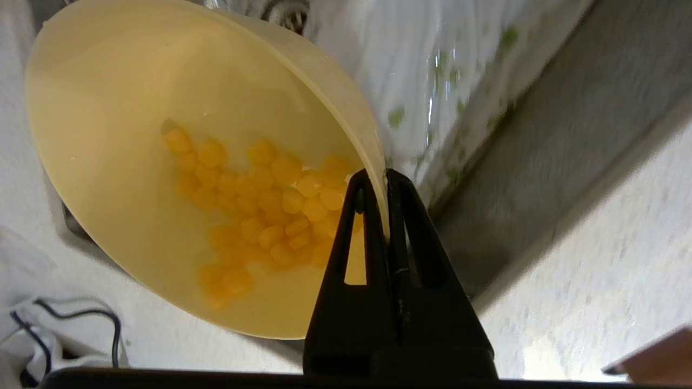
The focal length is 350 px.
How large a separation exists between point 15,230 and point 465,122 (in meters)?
0.52

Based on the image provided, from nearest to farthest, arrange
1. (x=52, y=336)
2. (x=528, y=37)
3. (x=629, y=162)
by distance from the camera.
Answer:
(x=629, y=162) → (x=528, y=37) → (x=52, y=336)

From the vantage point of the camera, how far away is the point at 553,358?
0.859 feet

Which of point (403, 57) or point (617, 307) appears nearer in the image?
point (617, 307)

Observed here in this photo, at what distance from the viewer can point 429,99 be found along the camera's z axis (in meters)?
0.39

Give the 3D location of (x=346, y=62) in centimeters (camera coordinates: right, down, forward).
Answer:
(-0.2, -15.0, 39.1)

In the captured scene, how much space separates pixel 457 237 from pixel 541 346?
0.22 meters

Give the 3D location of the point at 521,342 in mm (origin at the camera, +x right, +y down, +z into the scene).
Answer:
(132, 111, 262)

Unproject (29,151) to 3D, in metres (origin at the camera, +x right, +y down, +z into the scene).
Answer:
(-0.295, -0.041, 0.319)

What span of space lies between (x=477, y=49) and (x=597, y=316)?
0.861ft

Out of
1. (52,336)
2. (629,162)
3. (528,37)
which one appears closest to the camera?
(629,162)

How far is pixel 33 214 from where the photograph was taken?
36.5 cm

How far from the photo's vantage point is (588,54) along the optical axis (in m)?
0.32

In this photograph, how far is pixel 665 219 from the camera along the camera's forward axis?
0.19 m

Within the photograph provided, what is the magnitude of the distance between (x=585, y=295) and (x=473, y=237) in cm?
23.0

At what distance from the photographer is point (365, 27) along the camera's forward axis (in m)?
0.37

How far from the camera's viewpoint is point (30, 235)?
385mm

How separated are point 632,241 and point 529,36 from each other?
22.3 centimetres

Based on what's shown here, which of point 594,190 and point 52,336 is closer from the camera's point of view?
point 594,190

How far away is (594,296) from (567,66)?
0.22m

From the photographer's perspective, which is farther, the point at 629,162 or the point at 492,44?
the point at 492,44

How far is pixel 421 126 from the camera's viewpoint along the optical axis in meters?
0.41

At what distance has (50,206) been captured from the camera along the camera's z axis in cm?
35.2
